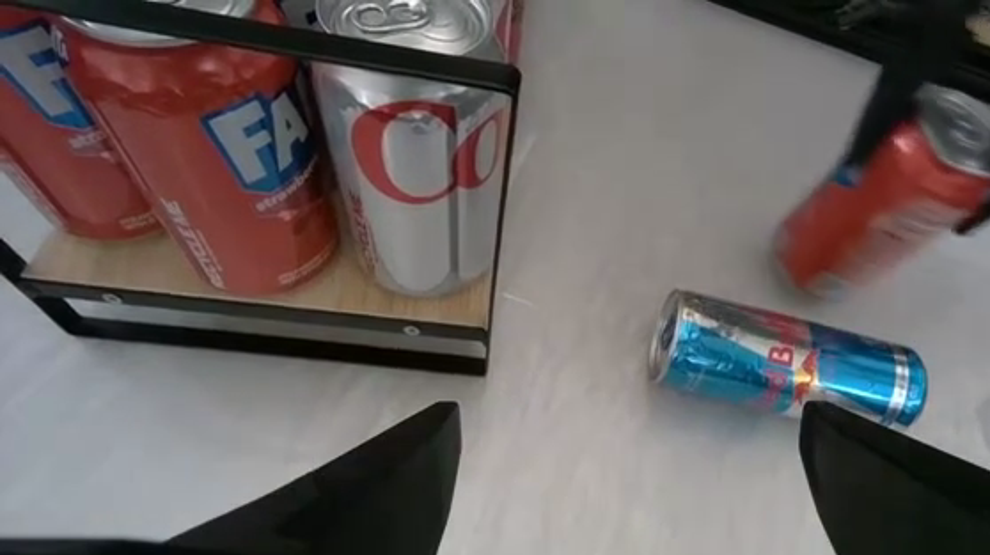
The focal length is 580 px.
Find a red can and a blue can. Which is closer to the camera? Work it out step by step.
Red can: pixel (199, 107), depth: about 16.6 cm
Blue can: pixel (742, 355), depth: about 28.0 cm
Compare the depths: 16.6 < 28.0
Answer: red can
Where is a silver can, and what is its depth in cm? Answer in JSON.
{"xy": [416, 130], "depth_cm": 18.1}
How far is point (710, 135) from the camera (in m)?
0.44
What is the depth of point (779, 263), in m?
0.38
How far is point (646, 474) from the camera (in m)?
0.29
